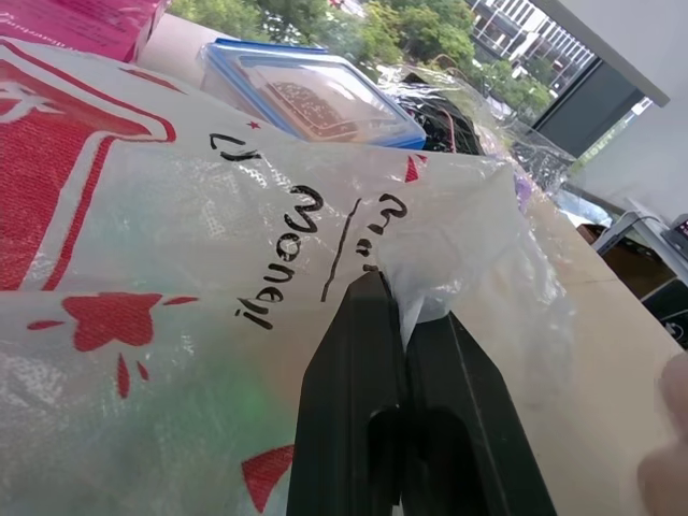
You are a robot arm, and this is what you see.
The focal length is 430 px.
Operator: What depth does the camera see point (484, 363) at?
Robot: The camera is 6.8 centimetres from point (484, 363).
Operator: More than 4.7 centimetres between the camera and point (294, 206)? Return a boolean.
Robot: true
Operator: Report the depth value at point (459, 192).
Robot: Estimated at 11.4 centimetres.
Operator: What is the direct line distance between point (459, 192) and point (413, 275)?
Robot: Roughly 4.4 centimetres in a straight line.
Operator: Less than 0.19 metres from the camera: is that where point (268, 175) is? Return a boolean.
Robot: true
